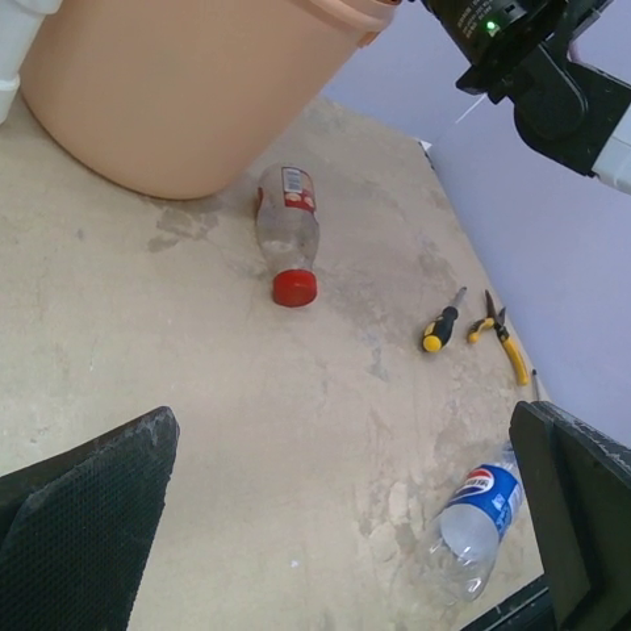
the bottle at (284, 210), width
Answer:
Roughly 5.9 centimeters.
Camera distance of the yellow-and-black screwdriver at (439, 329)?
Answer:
Close to 66.7 centimeters.
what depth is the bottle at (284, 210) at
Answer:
I'd estimate 54.4 centimeters.
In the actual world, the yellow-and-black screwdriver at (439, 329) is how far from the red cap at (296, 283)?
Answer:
I get 21.3 centimeters.
